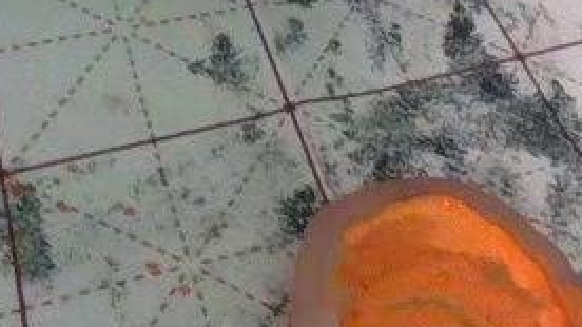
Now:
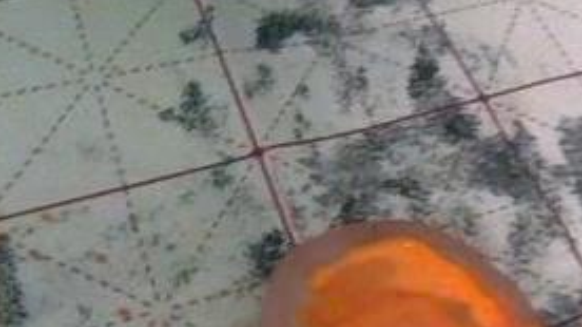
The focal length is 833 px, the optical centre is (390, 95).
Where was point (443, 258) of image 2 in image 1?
[482, 217]
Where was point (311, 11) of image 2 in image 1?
out of view
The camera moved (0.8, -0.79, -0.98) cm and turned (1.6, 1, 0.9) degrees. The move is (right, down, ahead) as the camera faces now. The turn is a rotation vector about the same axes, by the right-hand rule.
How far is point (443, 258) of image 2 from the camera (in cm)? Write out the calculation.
Same point in image 1: (482, 217)
Lens distortion: small
Without the rotation = (482, 217) rotated by (-1.6, -1, -0.9) degrees = (470, 239)
Disparity in x = 470 - 443 = 27 px
Pixels from centre = 470 - 390 = 80 px
Depth = (focal length · move right - pixels from centre · move ahead) / disparity = (833 · 0.8 - 80 · (-0.98)) / 27 = (666.4 - (-78.4)) / 27 = 744.8 / 27 = 27.6 cm
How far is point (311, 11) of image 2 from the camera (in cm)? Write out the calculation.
Same point in image 1: out of view, so can't triangulate
Depth ≈ 36.5 cm
